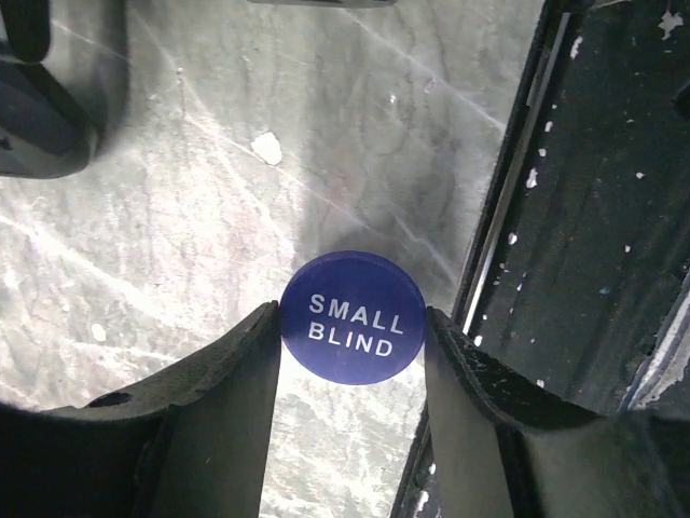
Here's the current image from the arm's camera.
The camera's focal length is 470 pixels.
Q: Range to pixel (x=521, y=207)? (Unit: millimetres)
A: From where the picture was taken, pixel (x=521, y=207) is about 146 mm away.
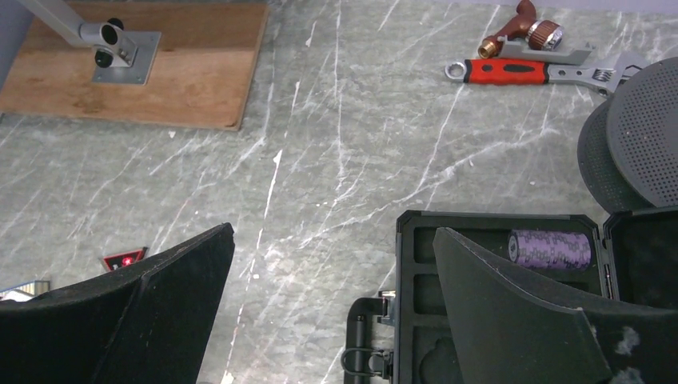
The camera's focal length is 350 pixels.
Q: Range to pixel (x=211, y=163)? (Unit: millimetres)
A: From where the picture was taken, pixel (x=211, y=163) is about 503 mm away.
